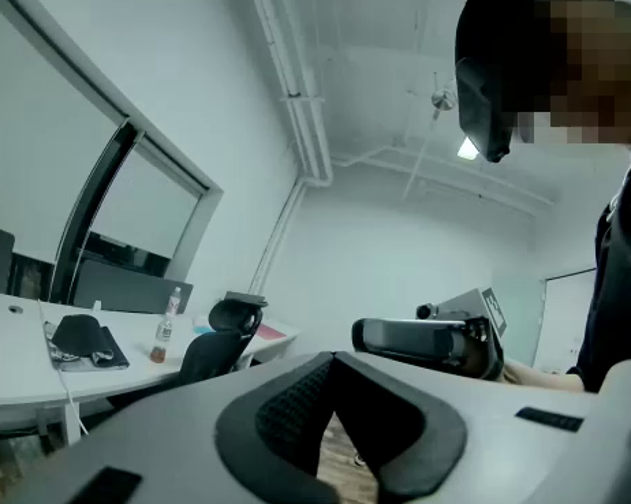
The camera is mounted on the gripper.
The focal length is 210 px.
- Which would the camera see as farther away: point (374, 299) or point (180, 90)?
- point (374, 299)
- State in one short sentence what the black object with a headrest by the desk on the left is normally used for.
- It is used for sitting on while working.
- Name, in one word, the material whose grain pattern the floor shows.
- Wood
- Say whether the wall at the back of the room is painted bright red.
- No, it's white.
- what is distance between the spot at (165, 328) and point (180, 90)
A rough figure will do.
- 121 centimeters
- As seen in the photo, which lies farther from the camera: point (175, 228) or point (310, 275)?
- point (310, 275)
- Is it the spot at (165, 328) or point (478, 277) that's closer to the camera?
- the spot at (165, 328)
